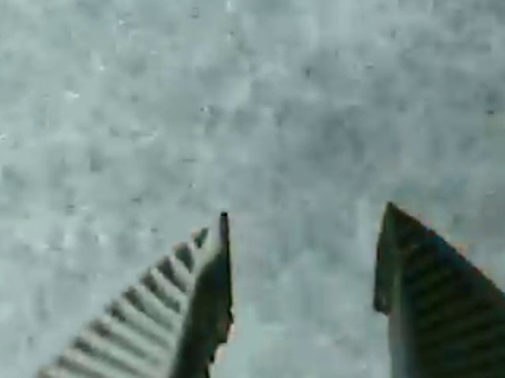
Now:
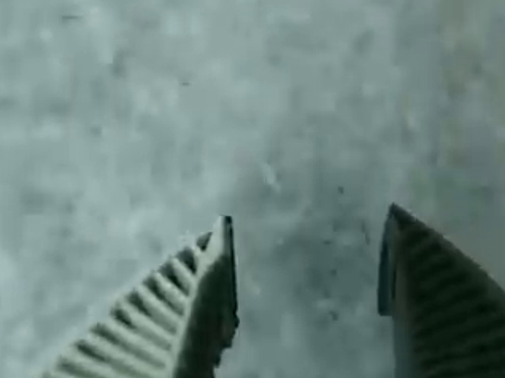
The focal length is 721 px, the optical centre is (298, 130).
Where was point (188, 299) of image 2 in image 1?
on the gripper
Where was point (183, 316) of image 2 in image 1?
on the gripper
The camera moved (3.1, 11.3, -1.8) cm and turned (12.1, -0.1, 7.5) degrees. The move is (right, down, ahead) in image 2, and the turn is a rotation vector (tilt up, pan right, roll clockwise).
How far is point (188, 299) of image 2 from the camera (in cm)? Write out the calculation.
Match in image 1: it moves with the camera, so can't triangulate
Depth ≈ 10.3 cm
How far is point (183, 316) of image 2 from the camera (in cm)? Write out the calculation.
Match in image 1: it moves with the camera, so can't triangulate
Depth ≈ 9.9 cm
